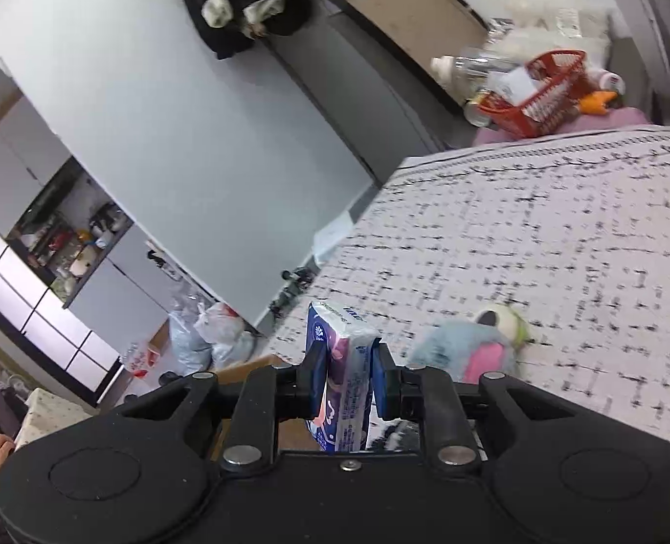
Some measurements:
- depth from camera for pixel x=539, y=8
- ~59.6 cm.
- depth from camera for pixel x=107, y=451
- ~5.0 cm.
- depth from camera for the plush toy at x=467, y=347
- ~25.2 cm.
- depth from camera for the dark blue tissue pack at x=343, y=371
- ~12.7 cm.
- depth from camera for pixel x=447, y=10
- ~72.7 cm.
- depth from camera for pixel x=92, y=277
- ~208.7 cm.
